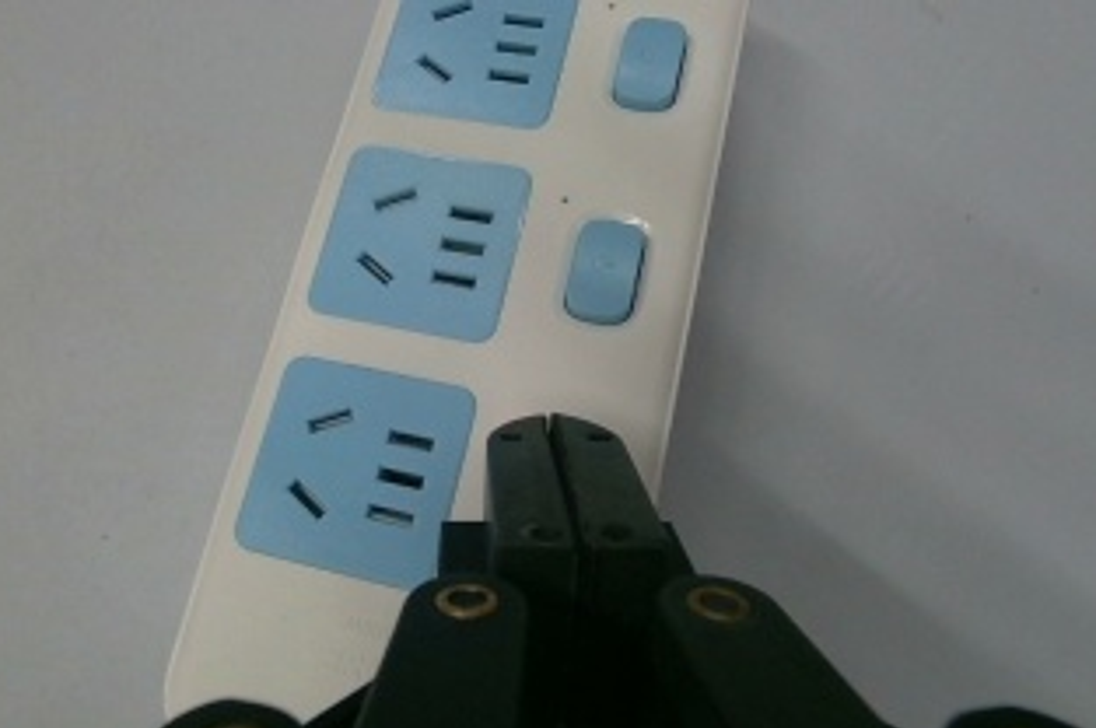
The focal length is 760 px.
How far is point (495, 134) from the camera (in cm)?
13.6
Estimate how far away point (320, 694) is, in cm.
11.6
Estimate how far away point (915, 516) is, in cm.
14.1
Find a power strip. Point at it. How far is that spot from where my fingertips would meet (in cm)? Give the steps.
Where the fingertips would meet: pixel (527, 478), depth ≈ 11.2 cm
Power strip: pixel (463, 316), depth ≈ 12.8 cm
Ahead = object depth - fingertip depth = 12.8 - 11.2 = 1.6 cm
Right of the fingertips ≈ -0.9 cm
Down from the fingertips ≈ -2.6 cm
Total distance = √(ahead² + right² + down²) = √(1.6² + (-0.9)² + (-2.6)²) = 3.2 cm
